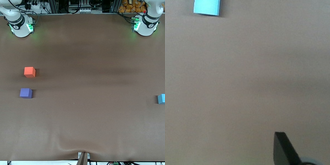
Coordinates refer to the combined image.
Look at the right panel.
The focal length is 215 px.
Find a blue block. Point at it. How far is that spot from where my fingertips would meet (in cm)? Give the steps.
Where the fingertips would meet: at (211, 143), depth ≈ 16.4 cm
Blue block: at (207, 2), depth ≈ 54.1 cm
Forward = object depth - fingertip depth = 54.1 - 16.4 = 37.7 cm
Right of the fingertips ≈ -3.2 cm
Down from the fingertips ≈ -21.4 cm
Distance = √(forward² + right² + down²) = √(37.7² + (-3.2)² + (-21.4)²) = 43.5 cm
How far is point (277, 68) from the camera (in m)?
0.63
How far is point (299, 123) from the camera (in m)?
0.66
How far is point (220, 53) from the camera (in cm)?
62.6
